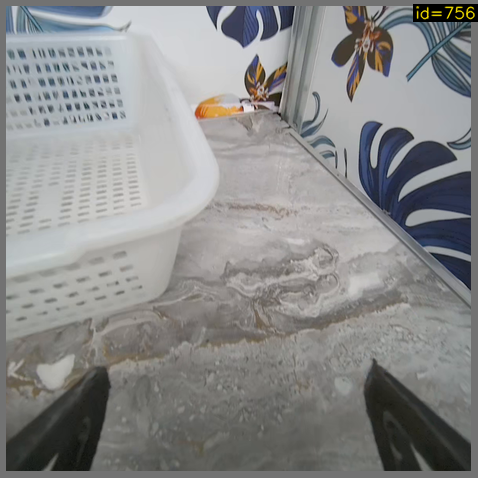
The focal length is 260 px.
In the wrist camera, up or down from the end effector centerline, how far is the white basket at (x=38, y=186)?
Roughly 0.4 cm up.

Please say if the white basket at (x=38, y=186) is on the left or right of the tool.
Going by the photo, left.

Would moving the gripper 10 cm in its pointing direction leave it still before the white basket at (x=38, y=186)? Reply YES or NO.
YES.

